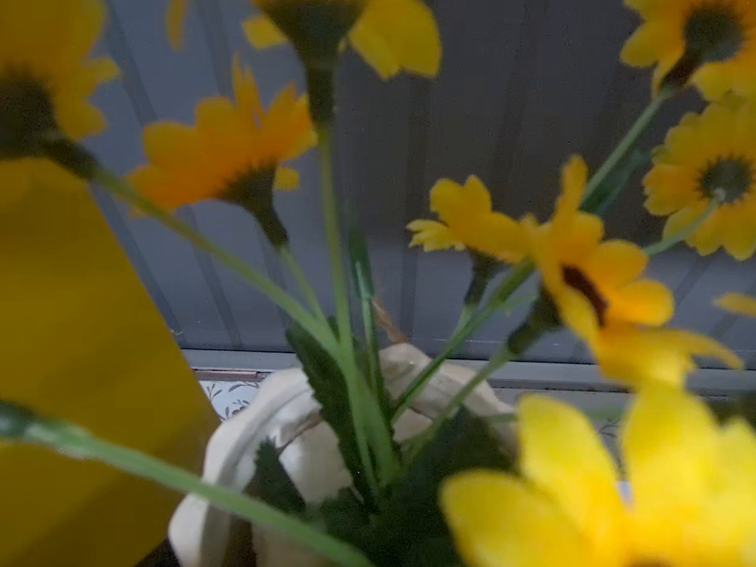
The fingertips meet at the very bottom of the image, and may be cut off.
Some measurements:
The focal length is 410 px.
Image up/down needed from the tool axis for the pot at (234, 466): Up.
sideways move to the pot at (234, 466): Left 35 millimetres.
gripper advance to level with the pot at (234, 466): 8 millimetres.
